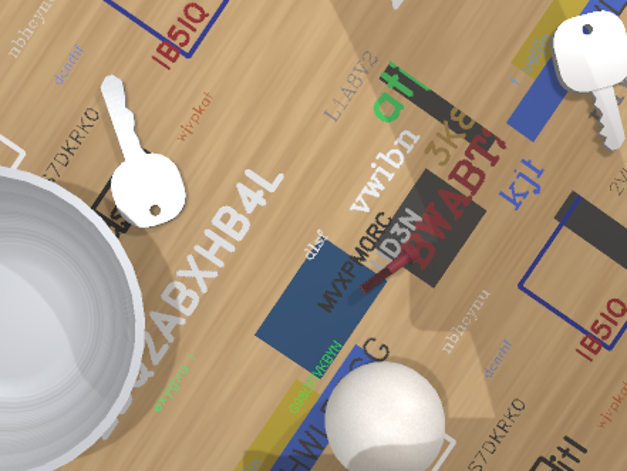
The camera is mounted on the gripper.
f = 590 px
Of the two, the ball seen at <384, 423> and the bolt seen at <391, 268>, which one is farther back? The bolt.
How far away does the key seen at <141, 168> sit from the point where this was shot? Roughly 21.0 centimetres.
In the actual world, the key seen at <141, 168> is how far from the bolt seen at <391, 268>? Roughly 9.5 centimetres.
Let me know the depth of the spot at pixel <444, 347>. Roughly 21.7 centimetres.
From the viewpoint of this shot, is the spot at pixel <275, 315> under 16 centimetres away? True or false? False.
